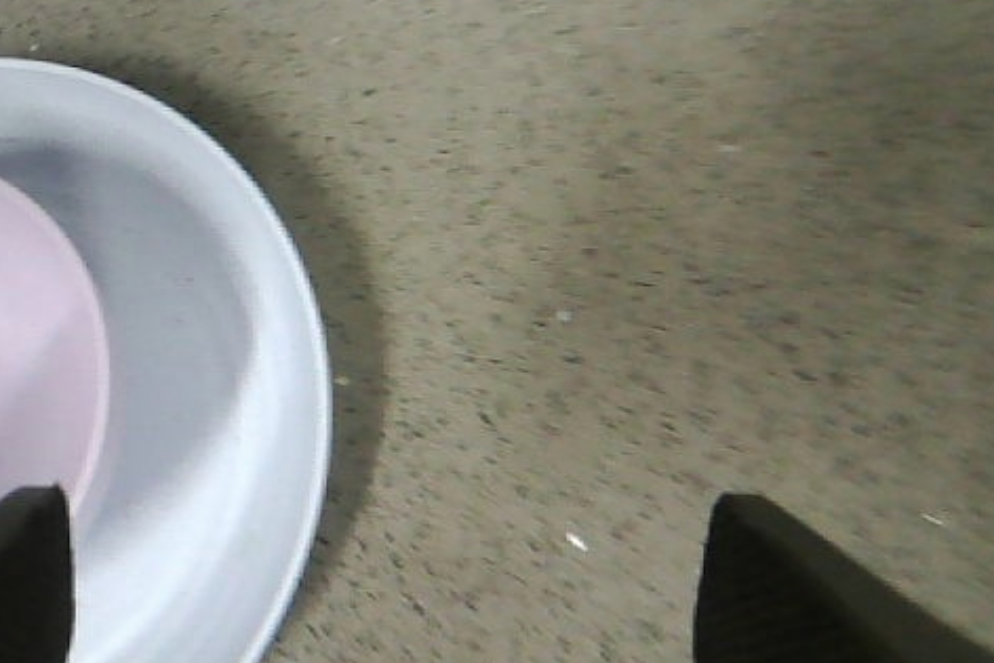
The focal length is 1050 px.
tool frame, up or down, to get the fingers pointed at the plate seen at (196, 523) You'd move down.
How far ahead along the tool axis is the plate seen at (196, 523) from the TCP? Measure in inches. The plate seen at (196, 523): 5.7 in.
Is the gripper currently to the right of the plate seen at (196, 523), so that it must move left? Yep
